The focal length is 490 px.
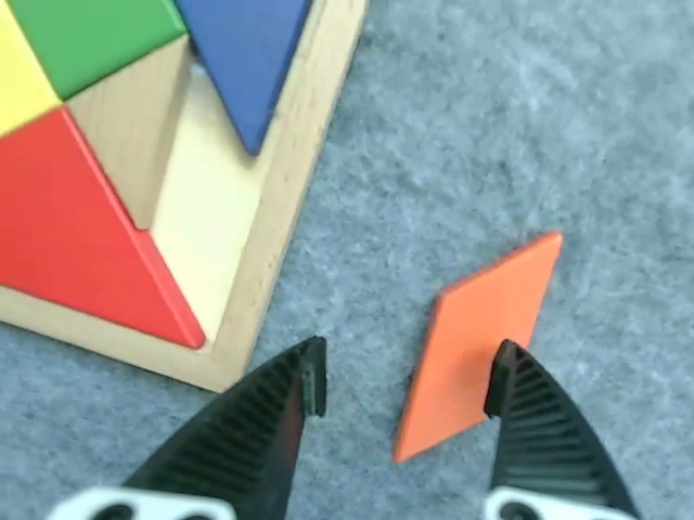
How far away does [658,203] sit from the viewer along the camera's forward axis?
127 millimetres

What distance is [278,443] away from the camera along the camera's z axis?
9.1cm

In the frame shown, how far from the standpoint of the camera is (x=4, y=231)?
127 mm

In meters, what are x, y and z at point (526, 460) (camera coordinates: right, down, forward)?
(0.029, 0.034, 0.084)

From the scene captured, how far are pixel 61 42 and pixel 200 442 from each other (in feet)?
0.333

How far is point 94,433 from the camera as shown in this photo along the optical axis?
0.460 ft

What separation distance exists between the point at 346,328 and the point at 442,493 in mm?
57

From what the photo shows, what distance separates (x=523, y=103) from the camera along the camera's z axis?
125 millimetres

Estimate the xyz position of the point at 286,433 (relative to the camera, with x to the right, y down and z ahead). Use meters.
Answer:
(-0.015, 0.035, 0.098)

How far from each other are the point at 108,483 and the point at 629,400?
150 millimetres

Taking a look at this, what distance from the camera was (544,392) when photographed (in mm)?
101

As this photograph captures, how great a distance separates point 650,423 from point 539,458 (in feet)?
0.240

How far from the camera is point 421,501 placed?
0.470ft

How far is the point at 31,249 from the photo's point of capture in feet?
0.417
